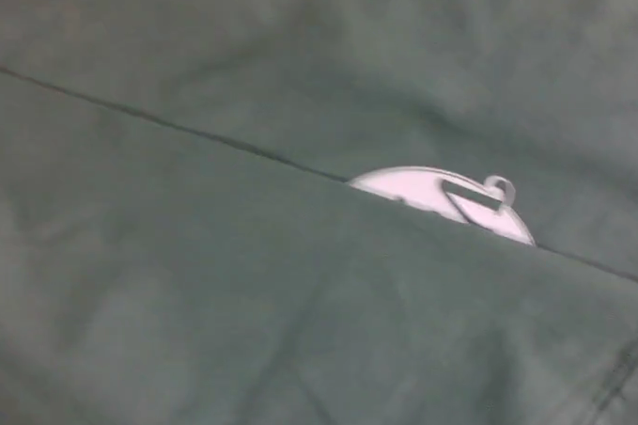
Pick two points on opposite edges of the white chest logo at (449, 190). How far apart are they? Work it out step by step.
True size: about 1.4 cm
Endpoints: (441, 216), (455, 173)
Size in the image = sqrt((455 - 441)^2 + (216 - 173)^2) = 45 px
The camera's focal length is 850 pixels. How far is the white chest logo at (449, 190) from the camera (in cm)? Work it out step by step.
Depth = focal length * true size / size in the image = 850 * 1.4 / 45 = 26.4 cm
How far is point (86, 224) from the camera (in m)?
0.255
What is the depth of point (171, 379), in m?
0.252
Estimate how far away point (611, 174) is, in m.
0.262
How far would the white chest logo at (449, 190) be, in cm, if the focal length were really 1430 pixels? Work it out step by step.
Depth = focal length * true size / size in the image = 1430 * 1.4 / 45 = 44.5 cm
